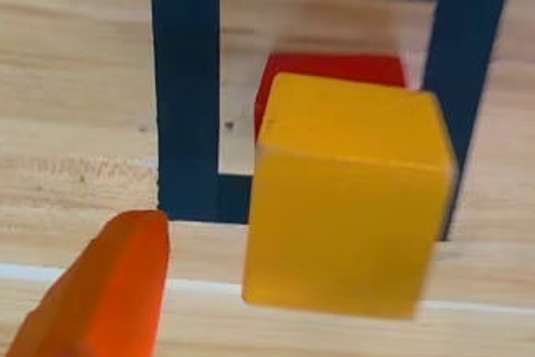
Quick one: the tape square at 184,65 or the yellow cube at 345,192, which is farther out from the camera?
=> the tape square
how wide would u say the yellow cube at 345,192 is
Use metres.
=> 0.038m
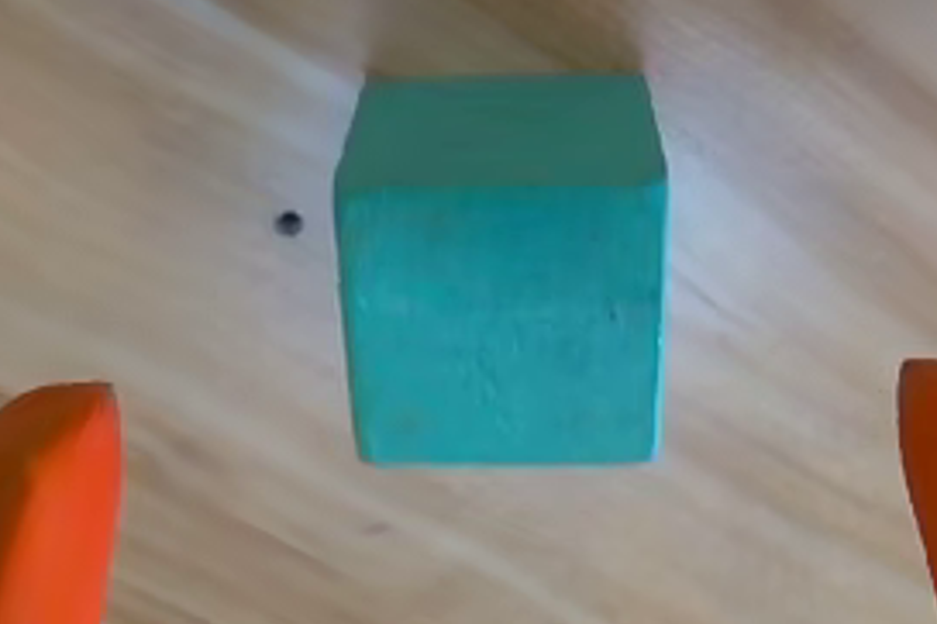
how wide would u say the green cube at 501,270 is
Use metres.
=> 0.039m
